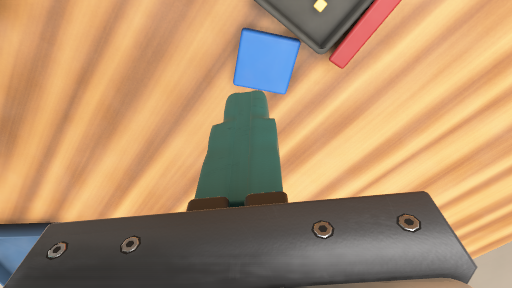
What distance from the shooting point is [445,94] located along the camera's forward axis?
0.880 ft

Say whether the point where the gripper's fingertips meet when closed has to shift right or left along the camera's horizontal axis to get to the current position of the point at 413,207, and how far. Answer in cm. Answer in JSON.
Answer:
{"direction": "right", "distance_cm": 3.8}

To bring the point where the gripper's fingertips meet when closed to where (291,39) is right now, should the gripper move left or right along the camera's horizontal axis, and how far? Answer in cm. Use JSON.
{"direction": "right", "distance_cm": 3.2}

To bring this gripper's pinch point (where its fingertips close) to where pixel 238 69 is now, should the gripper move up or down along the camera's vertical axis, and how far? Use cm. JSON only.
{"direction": "up", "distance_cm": 4.9}

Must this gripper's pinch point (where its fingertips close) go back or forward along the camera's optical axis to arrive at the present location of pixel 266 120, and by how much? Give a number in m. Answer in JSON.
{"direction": "back", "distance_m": 0.035}

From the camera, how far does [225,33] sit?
236 mm

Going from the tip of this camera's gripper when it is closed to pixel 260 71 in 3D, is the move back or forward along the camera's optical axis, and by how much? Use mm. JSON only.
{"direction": "forward", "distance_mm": 93}

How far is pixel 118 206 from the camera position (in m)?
0.365

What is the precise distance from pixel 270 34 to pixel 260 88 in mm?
47

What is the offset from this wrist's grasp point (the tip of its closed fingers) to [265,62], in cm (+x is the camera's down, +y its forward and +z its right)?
(-5.4, 8.8, 1.2)

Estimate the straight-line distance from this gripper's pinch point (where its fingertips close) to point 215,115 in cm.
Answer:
13.6

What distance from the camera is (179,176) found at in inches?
13.10

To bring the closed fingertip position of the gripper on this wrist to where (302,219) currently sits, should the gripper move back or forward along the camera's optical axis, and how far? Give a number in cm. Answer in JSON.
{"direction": "back", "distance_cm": 8.9}

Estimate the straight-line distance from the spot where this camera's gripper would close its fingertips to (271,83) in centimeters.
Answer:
10.8

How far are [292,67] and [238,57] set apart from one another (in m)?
0.047

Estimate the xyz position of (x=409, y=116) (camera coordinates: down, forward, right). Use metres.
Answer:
(-0.028, 0.283, 0.154)

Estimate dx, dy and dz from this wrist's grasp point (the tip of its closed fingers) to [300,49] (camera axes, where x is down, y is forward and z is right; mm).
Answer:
(-66, 91, 42)

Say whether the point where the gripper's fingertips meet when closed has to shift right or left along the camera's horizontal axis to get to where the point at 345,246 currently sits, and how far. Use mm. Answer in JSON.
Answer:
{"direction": "right", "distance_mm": 21}

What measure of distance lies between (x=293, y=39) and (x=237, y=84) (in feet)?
0.201

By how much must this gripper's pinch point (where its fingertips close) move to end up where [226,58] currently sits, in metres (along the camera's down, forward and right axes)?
(-0.060, 0.096, -0.023)
